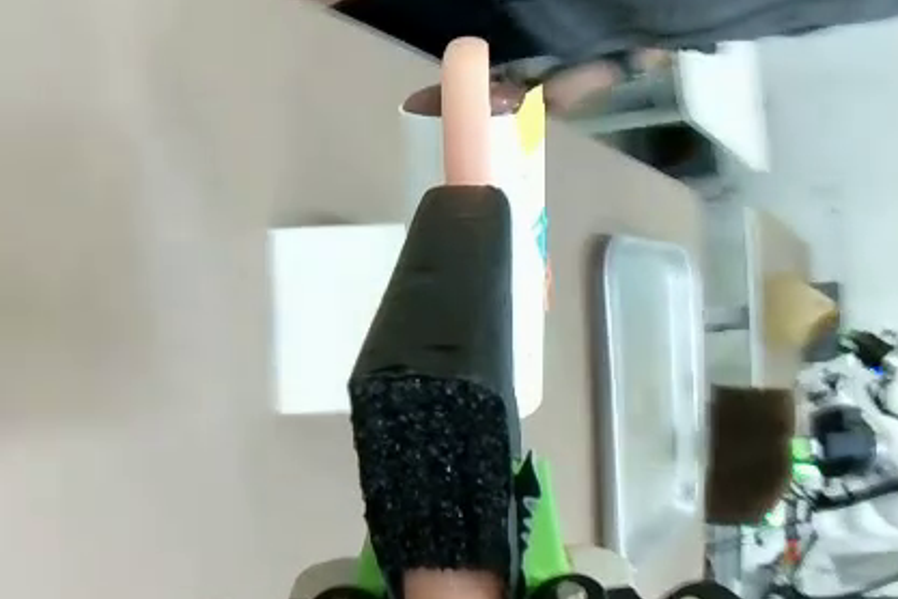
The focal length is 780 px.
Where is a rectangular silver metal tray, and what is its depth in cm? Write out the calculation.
Location: (651, 339)
Endpoints: (651, 242), (651, 554)
Apparent size = 554 - 242 = 312 px
Real size ~ 36.9 cm
Depth = focal length * real size / apparent size = 780 * 36.9 / 312 = 92.2 cm
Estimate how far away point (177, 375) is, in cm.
36.8
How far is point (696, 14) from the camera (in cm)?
58.0
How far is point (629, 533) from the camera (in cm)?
84.6
